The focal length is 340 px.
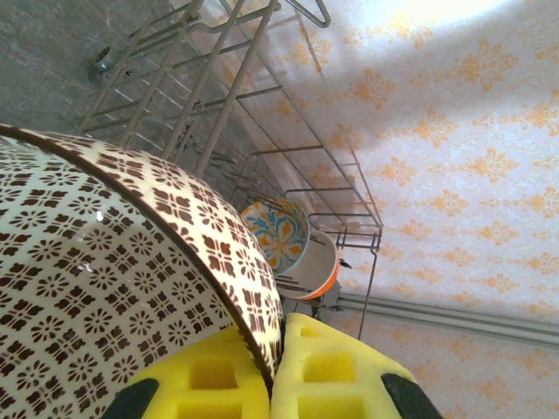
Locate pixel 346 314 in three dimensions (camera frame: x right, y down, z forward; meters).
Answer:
(0.183, 0.269, 0.884)

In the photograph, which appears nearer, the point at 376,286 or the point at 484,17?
the point at 484,17

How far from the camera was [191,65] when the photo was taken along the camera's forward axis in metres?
0.48

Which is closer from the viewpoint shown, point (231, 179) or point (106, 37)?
point (106, 37)

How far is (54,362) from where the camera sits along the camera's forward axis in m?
0.13

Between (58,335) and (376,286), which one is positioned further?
(376,286)

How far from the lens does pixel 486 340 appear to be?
702mm

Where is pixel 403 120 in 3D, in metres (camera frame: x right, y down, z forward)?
(0.170, -0.120, 0.454)

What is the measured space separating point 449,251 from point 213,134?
0.57m

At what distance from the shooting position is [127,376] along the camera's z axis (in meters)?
0.13

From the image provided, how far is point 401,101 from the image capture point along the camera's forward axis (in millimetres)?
436

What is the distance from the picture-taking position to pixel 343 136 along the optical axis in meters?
0.51

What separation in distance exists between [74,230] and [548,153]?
1.633 feet

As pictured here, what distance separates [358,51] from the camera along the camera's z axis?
1.341 feet

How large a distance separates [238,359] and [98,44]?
1.360 feet

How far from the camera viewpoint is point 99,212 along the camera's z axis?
0.423 ft

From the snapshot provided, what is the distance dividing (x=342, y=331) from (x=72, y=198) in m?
0.84
